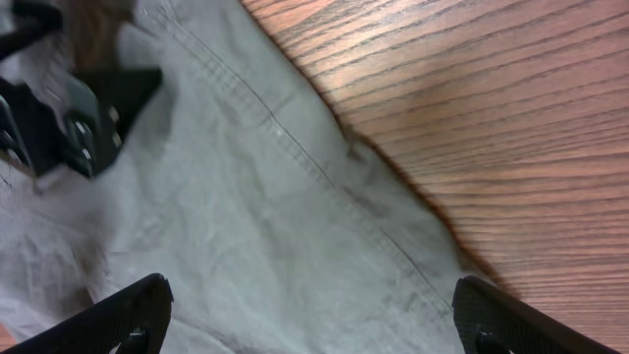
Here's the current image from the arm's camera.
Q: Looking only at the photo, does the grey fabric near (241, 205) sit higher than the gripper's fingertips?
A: yes
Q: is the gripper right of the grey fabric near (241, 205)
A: yes
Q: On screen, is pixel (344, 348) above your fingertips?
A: no
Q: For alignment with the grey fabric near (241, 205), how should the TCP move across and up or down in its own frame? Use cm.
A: left 6.0 centimeters, then down 6.2 centimeters
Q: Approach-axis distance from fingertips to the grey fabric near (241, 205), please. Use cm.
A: 16.0 centimeters
